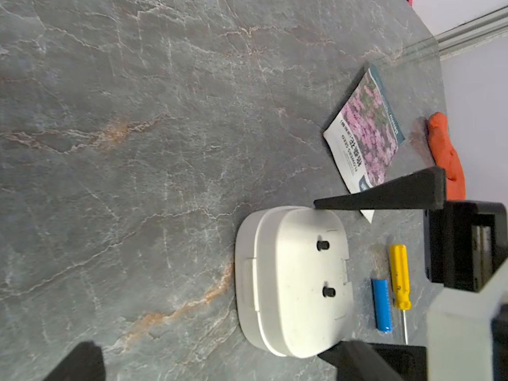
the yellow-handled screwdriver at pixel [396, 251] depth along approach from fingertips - 23.7 centimetres
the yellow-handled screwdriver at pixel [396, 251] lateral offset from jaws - Right by 20.7 centimetres
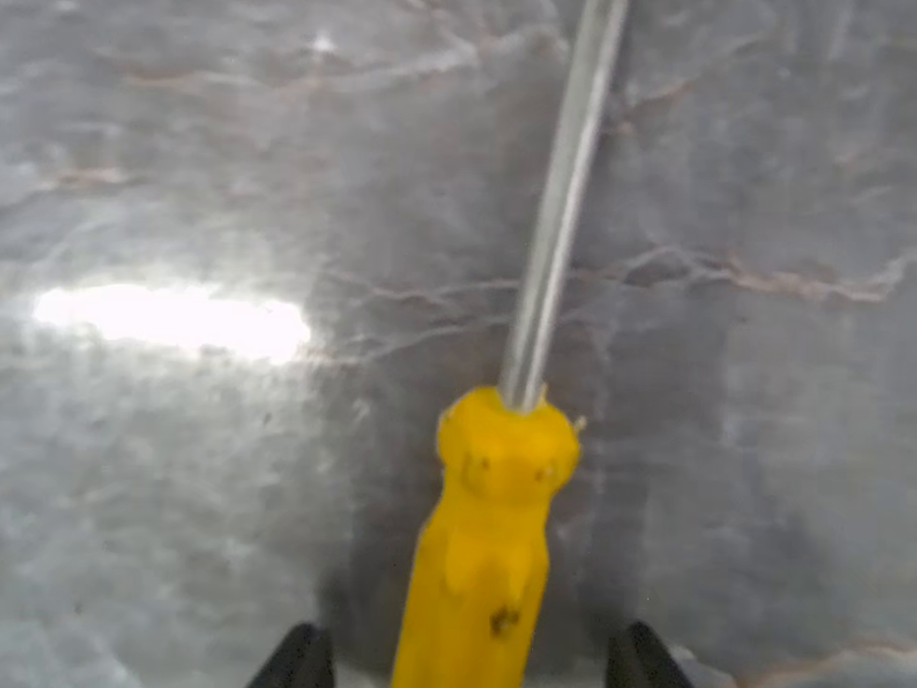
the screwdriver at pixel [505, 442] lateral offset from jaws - Right by 0.4 centimetres
